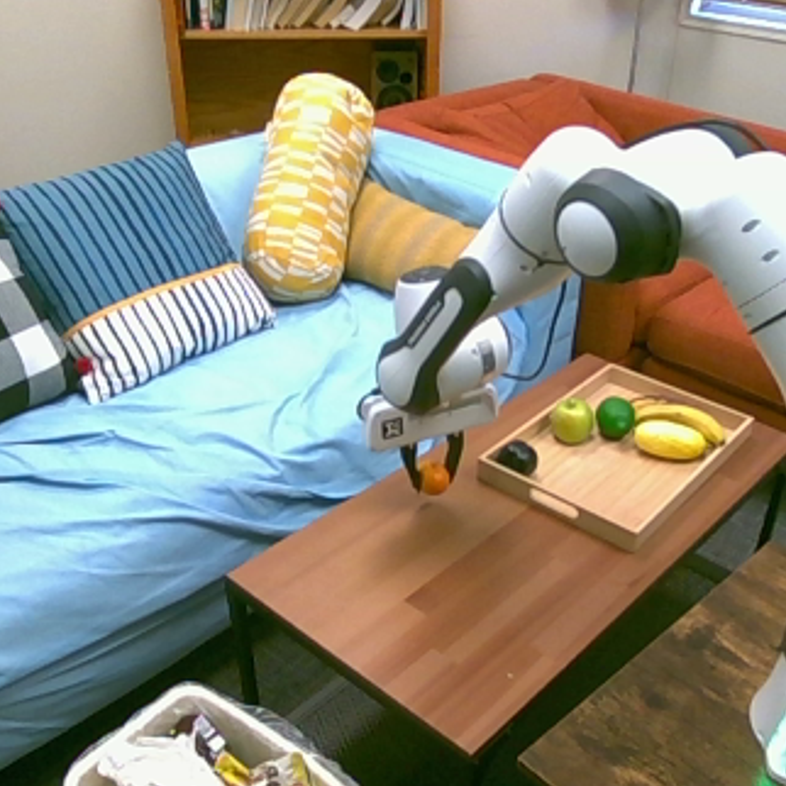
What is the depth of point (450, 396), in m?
1.19
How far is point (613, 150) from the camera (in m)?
0.94
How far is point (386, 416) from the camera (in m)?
1.34
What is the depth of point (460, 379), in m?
1.18
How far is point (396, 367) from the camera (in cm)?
116.7
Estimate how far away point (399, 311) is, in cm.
125.7
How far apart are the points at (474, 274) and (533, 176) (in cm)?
11.8
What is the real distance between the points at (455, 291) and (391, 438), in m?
0.34
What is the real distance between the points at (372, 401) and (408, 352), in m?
0.20
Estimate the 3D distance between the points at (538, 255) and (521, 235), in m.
0.03
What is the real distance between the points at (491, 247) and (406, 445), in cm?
42.1
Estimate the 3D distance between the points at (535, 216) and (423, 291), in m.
0.27
